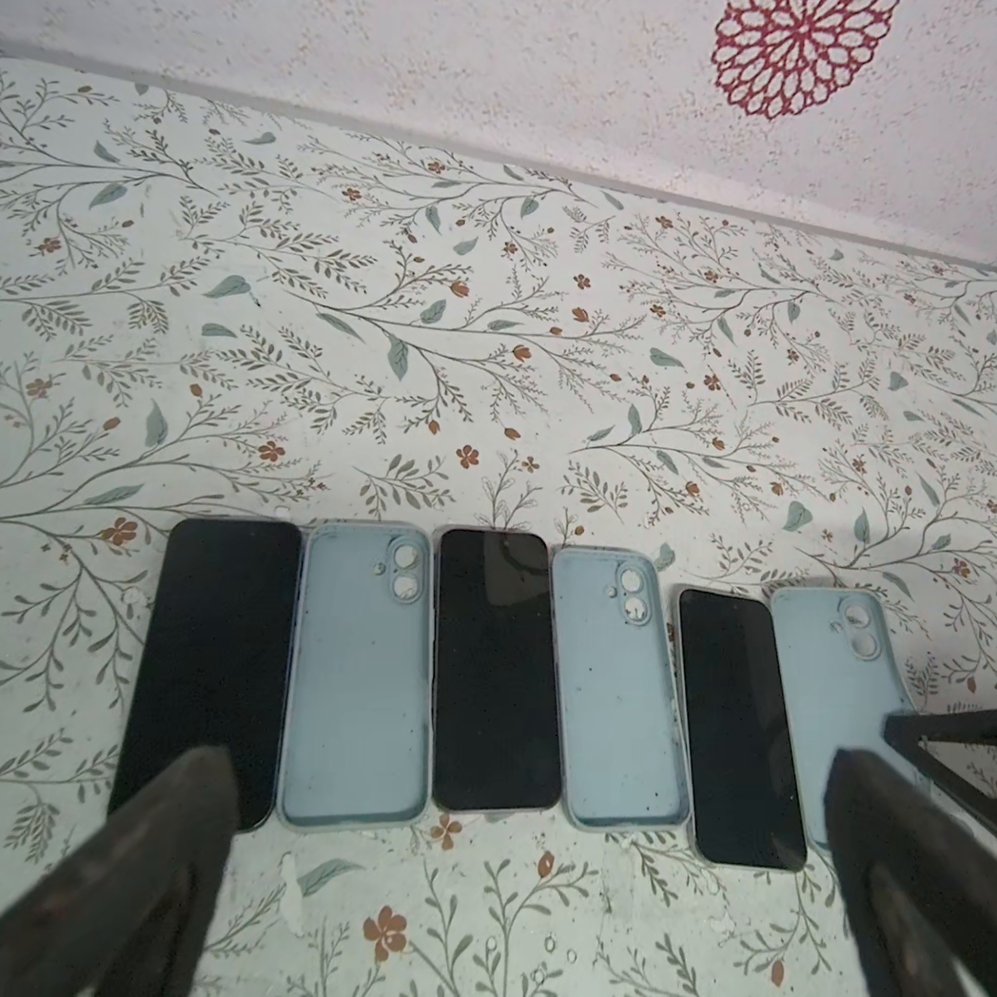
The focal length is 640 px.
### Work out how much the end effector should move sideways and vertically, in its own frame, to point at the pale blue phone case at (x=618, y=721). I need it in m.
0.055 right and 0.228 down

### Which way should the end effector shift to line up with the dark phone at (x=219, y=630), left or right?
left

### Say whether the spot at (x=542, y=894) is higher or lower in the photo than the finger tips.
lower

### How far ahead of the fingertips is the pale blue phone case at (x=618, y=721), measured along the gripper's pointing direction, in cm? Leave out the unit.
20.0

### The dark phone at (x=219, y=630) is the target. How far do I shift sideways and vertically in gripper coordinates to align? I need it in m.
0.159 left and 0.154 down

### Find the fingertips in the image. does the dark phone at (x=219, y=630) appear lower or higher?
higher

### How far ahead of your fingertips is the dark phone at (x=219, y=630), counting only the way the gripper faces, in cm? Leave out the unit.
19.6

